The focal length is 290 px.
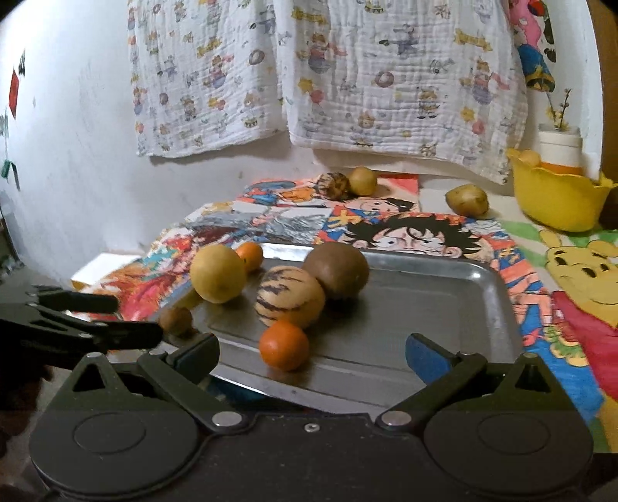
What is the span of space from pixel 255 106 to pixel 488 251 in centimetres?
51.2

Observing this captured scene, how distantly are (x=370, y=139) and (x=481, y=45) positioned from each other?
294 mm

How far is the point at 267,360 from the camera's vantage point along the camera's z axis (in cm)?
18.8

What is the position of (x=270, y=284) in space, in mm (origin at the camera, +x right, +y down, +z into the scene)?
(-31, 13, 212)

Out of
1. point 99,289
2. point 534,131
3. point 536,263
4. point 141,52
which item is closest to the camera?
point 536,263

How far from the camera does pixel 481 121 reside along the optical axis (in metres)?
0.41

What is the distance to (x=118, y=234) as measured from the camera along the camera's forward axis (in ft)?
3.26

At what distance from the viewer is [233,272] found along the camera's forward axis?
0.844ft

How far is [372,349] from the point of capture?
0.21 meters

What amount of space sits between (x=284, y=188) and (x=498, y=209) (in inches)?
16.66

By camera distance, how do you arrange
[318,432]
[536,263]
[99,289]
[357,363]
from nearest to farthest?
[318,432] < [357,363] < [536,263] < [99,289]

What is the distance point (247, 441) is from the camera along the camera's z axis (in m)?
0.05

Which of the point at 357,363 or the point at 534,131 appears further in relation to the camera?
the point at 534,131

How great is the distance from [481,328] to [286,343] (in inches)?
6.10

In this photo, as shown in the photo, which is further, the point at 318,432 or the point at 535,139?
the point at 535,139

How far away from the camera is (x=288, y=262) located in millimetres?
335

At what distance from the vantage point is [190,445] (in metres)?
0.04

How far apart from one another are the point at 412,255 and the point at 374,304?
0.08 meters

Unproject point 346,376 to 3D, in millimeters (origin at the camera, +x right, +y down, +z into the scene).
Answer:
(23, 75, 187)

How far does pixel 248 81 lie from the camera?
0.51 metres

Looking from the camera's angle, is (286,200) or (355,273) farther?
(286,200)

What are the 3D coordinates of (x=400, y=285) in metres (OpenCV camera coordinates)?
(0.085, 0.019, 0.273)

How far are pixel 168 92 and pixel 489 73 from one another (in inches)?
29.07
